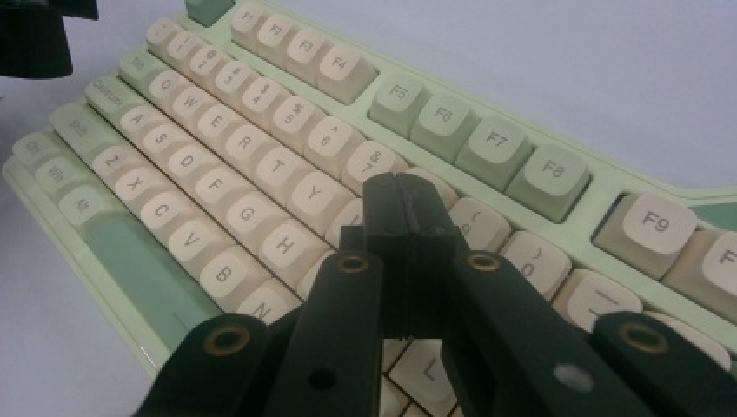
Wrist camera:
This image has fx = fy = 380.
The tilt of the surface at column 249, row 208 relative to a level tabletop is 2°.
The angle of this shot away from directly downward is 29°.
